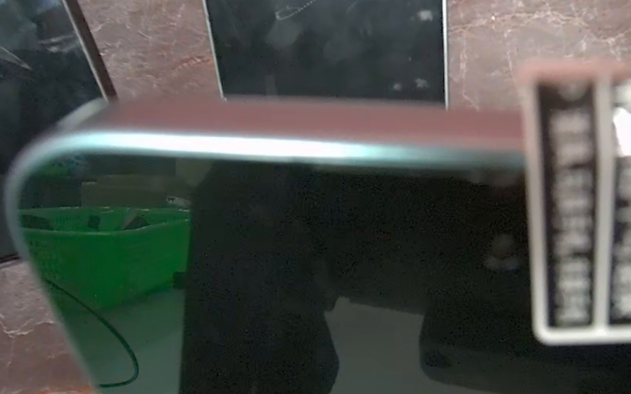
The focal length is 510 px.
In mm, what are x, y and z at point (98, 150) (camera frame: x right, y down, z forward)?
(-17, -3, 45)

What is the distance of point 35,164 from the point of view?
0.048 m

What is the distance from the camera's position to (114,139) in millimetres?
44

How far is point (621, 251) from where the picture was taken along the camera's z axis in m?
0.035

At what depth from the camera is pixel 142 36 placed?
321mm

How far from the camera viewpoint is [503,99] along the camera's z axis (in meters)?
0.249

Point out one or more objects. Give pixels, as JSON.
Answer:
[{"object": "phone", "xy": [440, 302]}]

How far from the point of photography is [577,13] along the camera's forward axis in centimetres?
26.2

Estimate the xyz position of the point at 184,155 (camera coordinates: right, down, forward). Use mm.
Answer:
(-10, -3, 43)

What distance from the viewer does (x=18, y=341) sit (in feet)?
0.826

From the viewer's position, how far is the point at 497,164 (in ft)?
0.115
